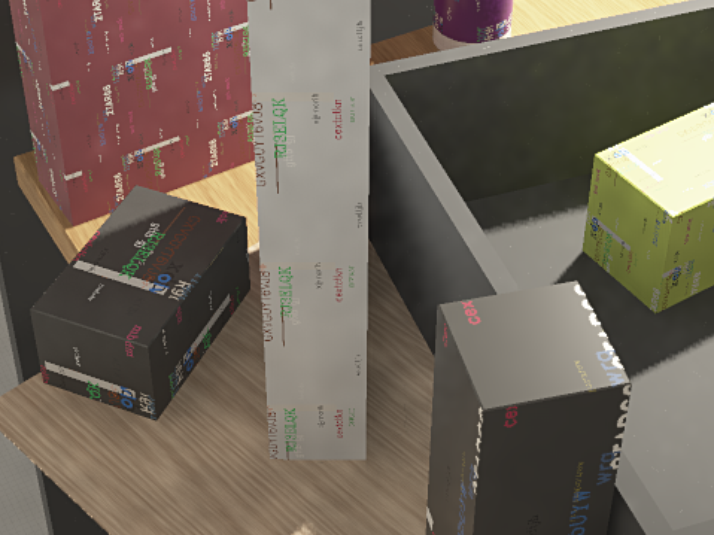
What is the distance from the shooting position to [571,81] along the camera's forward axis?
105.2 centimetres

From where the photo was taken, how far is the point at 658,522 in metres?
0.737

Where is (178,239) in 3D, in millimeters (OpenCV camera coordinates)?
(-107, -17, 971)

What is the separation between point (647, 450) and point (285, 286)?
0.791 feet

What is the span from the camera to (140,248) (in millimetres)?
965

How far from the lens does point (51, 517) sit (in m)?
1.470

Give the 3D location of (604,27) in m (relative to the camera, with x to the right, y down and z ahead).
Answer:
(0.157, -0.152, 1.035)

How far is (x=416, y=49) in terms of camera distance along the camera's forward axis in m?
1.230

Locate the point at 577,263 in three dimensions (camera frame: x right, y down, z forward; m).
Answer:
(0.141, -0.003, 1.044)

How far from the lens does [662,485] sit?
90.6cm

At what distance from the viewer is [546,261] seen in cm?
104.5

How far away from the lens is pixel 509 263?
1.044m

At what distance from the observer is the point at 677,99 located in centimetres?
109.5
